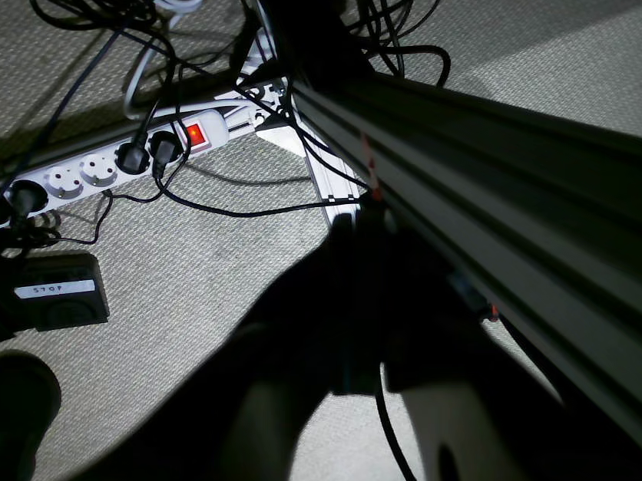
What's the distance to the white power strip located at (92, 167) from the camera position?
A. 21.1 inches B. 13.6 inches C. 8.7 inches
A. 21.1 inches
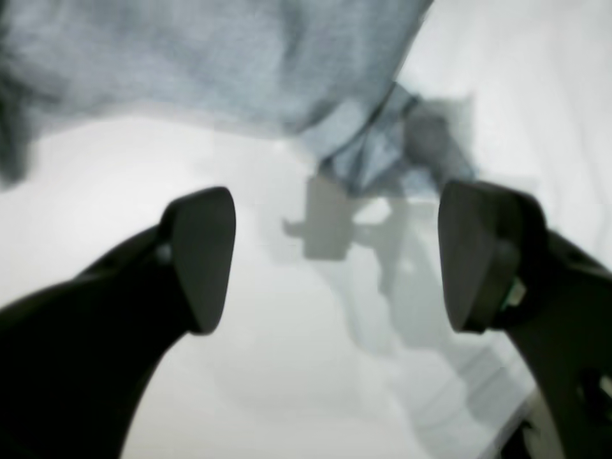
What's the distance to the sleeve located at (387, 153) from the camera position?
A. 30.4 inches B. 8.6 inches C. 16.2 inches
B. 8.6 inches
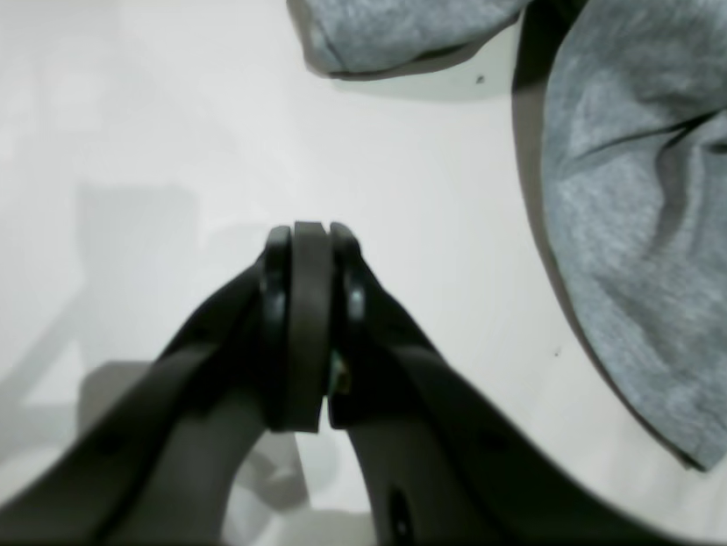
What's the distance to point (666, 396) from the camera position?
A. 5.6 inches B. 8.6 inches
B. 8.6 inches
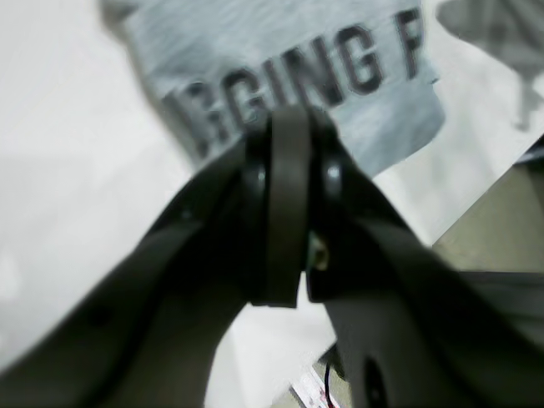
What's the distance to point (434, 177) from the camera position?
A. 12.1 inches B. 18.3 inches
A. 12.1 inches
